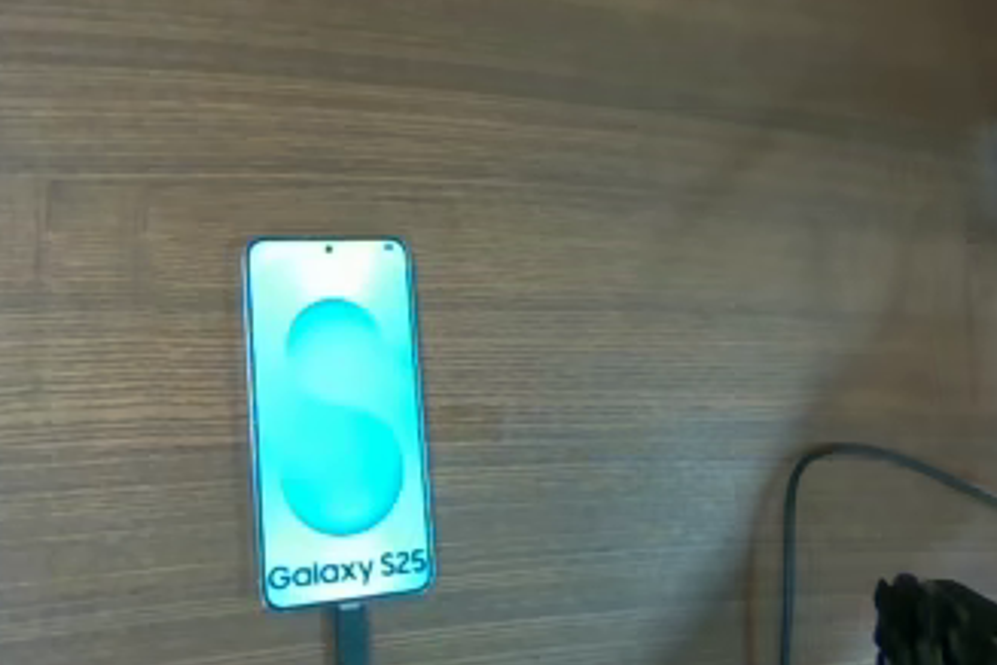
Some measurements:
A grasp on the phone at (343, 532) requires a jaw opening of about 7.0 cm.
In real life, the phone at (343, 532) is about 14.3 cm long.
